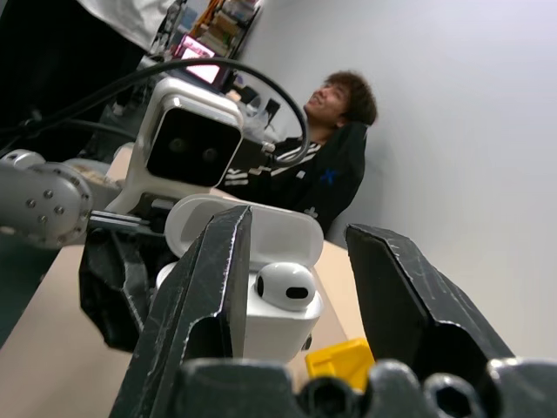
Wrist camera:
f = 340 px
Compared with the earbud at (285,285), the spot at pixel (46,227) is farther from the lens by 0.127 metres.
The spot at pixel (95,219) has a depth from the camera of 0.143 metres.
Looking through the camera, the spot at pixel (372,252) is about 0.088 metres away.
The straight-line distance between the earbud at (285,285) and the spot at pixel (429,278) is 0.048 metres.
